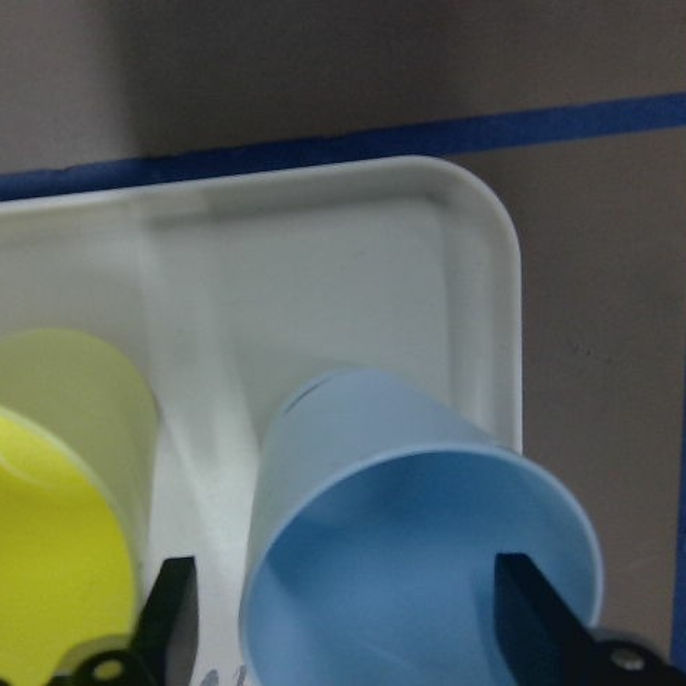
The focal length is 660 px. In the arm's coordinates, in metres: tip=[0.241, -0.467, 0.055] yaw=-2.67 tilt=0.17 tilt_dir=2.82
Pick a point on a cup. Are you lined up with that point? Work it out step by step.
Cup: pixel (389, 503)
Going straight down, the gripper lands at: (308, 475)
Error right in the image ≈ 0.025 m
Error up in the image ≈ -0.007 m
Image right, in the arm's axes = (cos(yaw), sin(yaw)) = (cos(-2.67), sin(-2.67)) = (-0.891, -0.454)
Image up, in the arm's axes = (-sin(yaw), cos(yaw)) = (0.454, -0.891)
Move = error right · image right + error up · image up = 0.025 · (-0.891, -0.454) + (-0.007) · (0.454, -0.891) = (-0.025, -0.005) m
Target = tip + move = (0.241, -0.467) + (-0.025, -0.005) = (0.216, -0.472) m
Distance to move = √((-0.025)² + (-0.005)²) = 0.025 m
Lined up (within 0.02 m)? 0.025 ≥ 0.02, so no
